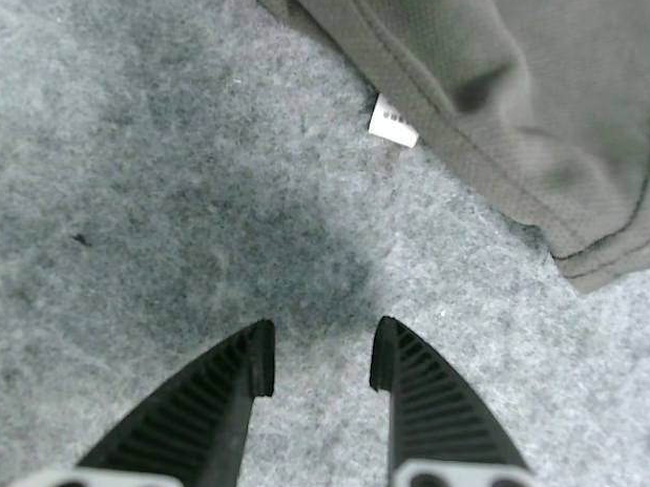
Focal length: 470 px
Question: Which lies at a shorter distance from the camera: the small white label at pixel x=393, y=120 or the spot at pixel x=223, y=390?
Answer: the spot at pixel x=223, y=390

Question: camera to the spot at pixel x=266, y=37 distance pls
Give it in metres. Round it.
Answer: 0.14 m

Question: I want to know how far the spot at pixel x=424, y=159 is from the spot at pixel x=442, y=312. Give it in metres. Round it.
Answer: 0.04 m

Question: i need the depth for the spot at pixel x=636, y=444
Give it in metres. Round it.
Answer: 0.14 m

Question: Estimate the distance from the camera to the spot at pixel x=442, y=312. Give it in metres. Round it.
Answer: 0.13 m

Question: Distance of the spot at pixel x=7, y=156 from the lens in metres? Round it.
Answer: 0.13 m

